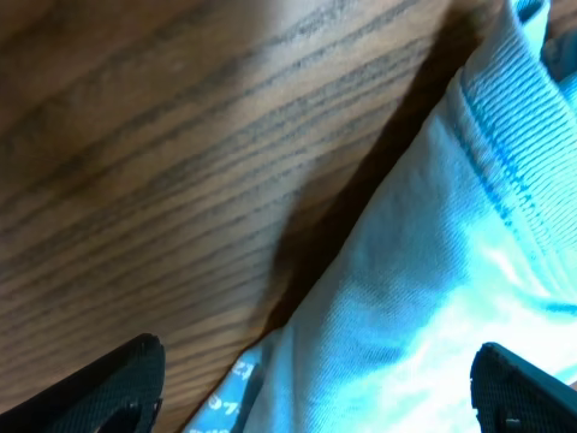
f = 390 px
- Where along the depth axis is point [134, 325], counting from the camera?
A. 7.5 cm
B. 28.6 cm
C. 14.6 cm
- C. 14.6 cm
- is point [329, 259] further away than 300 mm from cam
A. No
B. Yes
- A. No
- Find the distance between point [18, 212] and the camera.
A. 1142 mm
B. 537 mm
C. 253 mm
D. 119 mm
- D. 119 mm
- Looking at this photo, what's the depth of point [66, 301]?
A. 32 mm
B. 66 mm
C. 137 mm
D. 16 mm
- C. 137 mm
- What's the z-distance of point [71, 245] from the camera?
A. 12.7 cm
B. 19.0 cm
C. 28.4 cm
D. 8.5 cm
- A. 12.7 cm
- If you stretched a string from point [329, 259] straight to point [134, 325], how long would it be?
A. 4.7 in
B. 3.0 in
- B. 3.0 in
